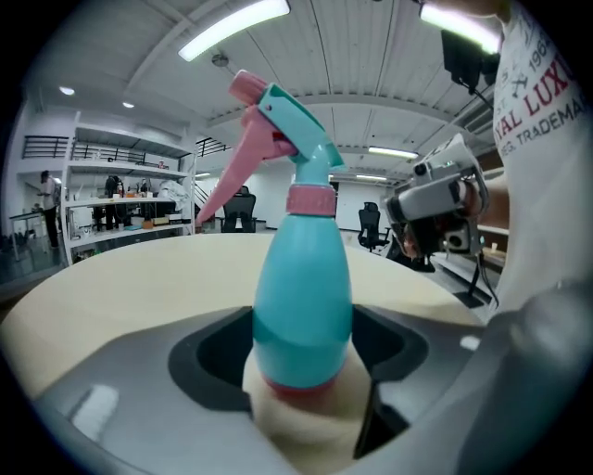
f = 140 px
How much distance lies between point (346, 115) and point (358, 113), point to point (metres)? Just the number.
0.22
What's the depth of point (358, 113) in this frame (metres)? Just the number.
2.03
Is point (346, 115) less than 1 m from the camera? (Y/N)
N
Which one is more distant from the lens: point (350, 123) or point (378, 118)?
point (350, 123)
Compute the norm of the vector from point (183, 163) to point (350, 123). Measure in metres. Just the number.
3.50
